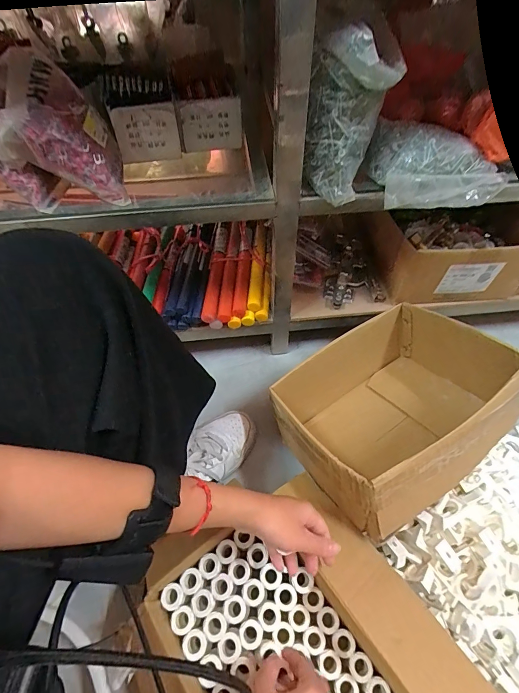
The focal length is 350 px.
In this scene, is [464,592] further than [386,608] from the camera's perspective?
Yes

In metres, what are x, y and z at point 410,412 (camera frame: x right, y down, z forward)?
(0.245, 0.107, 0.564)

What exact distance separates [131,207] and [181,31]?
0.235 metres

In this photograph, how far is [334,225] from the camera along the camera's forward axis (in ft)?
2.219

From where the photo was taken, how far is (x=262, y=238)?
0.662 metres

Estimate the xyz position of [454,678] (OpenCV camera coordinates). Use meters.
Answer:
(0.202, 0.343, 0.358)

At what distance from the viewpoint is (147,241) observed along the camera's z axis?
649mm

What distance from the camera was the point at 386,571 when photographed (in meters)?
0.410

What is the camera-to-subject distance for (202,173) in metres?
0.858

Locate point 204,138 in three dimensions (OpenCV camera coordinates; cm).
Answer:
(-7.2, -27.1, 45.1)

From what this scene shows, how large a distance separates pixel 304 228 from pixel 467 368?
1.157 ft

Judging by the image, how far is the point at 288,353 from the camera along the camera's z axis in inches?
27.43

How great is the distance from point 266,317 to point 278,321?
0.023 meters

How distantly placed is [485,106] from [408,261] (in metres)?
0.202

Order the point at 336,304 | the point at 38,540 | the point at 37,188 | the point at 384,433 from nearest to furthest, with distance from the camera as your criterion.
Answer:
1. the point at 38,540
2. the point at 37,188
3. the point at 384,433
4. the point at 336,304

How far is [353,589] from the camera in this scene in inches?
15.13

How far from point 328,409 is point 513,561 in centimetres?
31.2

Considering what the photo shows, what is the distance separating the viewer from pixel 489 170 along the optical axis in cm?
41.8

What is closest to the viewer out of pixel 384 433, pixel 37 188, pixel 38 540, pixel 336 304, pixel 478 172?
pixel 38 540

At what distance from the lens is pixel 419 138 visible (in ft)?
1.295

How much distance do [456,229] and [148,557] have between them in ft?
1.983

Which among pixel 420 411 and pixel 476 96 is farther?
pixel 420 411
